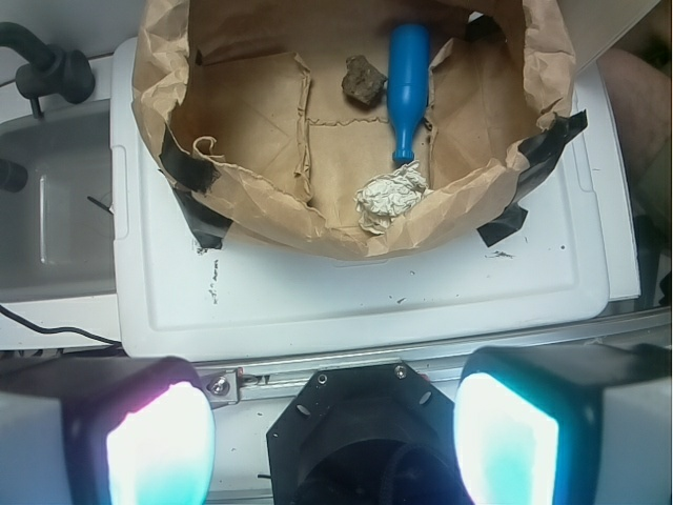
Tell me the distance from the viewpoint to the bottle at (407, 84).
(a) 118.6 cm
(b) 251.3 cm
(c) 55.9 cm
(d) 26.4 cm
(d)
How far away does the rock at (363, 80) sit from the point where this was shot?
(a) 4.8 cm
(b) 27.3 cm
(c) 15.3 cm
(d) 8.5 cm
(b)
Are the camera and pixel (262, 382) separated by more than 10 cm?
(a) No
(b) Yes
(b)
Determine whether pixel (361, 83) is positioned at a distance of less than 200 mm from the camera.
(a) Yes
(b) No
(b)
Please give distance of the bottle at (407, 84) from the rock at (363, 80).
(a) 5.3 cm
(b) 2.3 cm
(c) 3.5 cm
(c)
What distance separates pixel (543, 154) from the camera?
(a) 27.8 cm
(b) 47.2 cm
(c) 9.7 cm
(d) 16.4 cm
(d)
